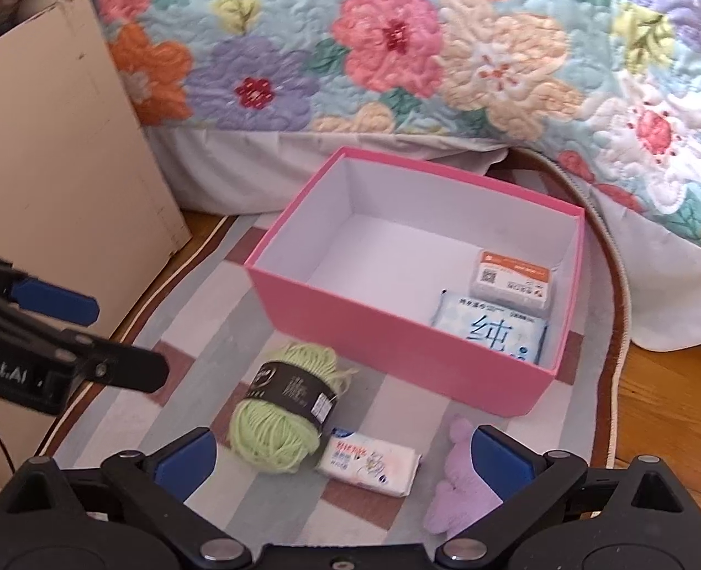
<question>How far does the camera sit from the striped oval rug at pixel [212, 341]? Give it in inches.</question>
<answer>18</answer>
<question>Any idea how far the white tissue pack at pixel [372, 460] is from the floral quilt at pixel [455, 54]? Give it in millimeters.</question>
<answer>391</answer>
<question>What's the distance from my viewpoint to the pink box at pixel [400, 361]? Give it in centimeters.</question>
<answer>37</answer>
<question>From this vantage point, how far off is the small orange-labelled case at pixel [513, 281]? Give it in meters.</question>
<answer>0.42</answer>
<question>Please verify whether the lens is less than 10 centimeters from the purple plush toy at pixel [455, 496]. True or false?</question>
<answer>false</answer>
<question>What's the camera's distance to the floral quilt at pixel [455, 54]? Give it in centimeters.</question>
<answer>35</answer>
